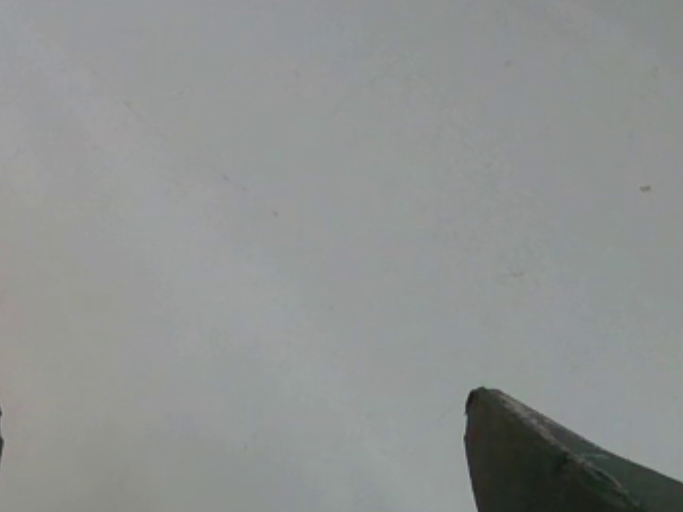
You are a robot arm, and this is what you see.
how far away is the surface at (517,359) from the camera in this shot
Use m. ~0.342m
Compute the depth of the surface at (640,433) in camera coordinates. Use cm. ~32.8cm
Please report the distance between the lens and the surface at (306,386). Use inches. ~13.4in
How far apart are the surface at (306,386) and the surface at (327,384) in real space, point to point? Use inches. ~0.3in
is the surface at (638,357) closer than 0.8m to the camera yes
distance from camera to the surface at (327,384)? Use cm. ~34.0cm
